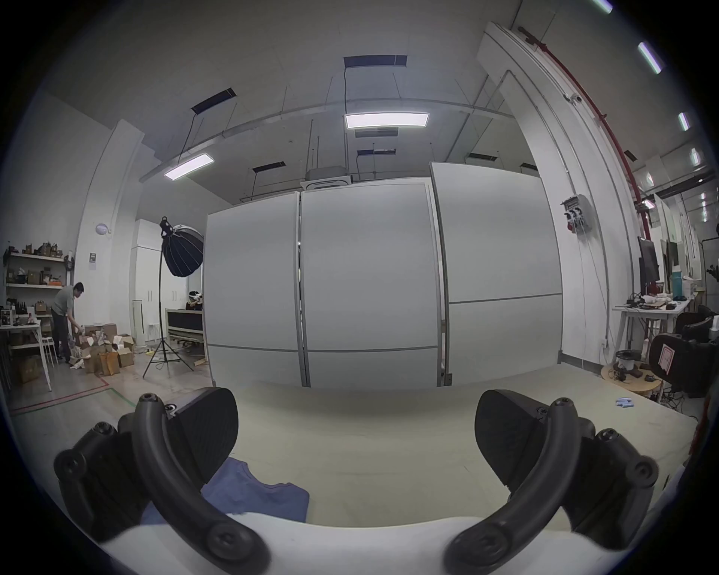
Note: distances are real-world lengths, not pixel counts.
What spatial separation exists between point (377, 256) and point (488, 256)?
82.7 centimetres

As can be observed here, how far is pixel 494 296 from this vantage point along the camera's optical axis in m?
1.36

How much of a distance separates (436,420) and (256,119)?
16.194 ft

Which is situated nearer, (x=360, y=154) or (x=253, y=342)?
(x=253, y=342)

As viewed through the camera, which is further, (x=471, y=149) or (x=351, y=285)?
(x=471, y=149)

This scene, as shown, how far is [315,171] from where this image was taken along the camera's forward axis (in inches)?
162.53

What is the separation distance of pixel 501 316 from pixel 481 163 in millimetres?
7461

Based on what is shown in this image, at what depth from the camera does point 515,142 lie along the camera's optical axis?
14.739ft

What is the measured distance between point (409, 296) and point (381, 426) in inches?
35.64

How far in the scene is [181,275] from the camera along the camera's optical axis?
8.213ft

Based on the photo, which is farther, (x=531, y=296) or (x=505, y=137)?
(x=505, y=137)

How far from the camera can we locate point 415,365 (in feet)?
4.60

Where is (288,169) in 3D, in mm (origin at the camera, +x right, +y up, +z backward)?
(-2451, 4147, -6380)

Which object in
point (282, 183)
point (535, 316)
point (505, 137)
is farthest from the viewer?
point (282, 183)

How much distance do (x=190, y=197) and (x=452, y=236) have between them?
8.44m

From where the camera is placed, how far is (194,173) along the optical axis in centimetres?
522.9

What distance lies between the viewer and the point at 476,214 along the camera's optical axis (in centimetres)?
139.1

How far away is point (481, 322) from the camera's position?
53.39 inches

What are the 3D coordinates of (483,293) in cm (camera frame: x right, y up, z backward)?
(89.1, -3.8, -136.5)

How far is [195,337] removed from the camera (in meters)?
2.86

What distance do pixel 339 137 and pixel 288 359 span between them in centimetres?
604.6

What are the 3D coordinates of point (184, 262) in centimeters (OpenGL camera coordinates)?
(-260.8, 37.8, -244.7)

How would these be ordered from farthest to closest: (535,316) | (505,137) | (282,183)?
1. (282,183)
2. (505,137)
3. (535,316)
